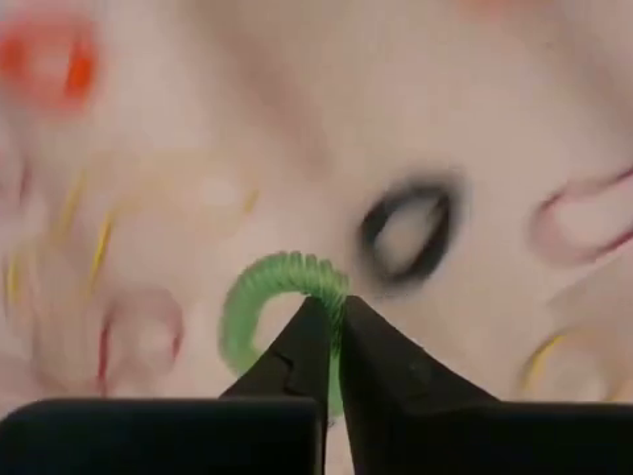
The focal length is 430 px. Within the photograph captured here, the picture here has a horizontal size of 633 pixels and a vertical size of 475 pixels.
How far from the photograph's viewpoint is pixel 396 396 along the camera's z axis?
0.061m

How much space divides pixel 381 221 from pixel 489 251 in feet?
0.169

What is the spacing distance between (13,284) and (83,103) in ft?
0.336

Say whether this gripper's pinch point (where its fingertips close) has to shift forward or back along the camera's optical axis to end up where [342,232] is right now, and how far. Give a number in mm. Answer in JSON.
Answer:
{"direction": "forward", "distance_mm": 97}

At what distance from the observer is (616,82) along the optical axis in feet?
0.664

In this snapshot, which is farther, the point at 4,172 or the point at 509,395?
the point at 4,172

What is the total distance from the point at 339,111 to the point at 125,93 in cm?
11.3

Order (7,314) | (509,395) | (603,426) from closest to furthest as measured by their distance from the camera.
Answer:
(603,426)
(509,395)
(7,314)

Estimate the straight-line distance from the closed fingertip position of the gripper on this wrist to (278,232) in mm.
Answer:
104

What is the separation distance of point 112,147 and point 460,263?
18.4 cm

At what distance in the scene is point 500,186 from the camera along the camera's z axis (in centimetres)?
20.3

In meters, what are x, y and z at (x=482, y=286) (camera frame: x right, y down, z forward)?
(0.076, 0.023, 0.200)

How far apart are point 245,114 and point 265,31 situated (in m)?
0.044

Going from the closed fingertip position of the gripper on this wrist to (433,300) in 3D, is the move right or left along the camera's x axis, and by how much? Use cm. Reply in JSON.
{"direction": "right", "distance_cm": 4.8}

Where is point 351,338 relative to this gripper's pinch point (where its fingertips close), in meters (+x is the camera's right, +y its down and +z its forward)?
(0.001, 0.000, -0.026)

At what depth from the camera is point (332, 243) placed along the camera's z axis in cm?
20.6

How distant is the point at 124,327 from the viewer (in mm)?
211

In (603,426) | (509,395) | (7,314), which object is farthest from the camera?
(7,314)

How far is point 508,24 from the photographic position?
0.208 metres

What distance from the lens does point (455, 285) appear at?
0.658 ft

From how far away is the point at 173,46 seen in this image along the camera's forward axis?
0.722 ft

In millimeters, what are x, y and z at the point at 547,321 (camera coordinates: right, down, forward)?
(104, 38, 197)

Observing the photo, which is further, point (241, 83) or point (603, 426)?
point (241, 83)

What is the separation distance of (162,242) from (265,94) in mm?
91

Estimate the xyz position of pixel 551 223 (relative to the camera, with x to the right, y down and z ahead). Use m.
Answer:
(0.108, -0.006, 0.200)

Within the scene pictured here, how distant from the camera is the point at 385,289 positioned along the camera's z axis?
20.2cm
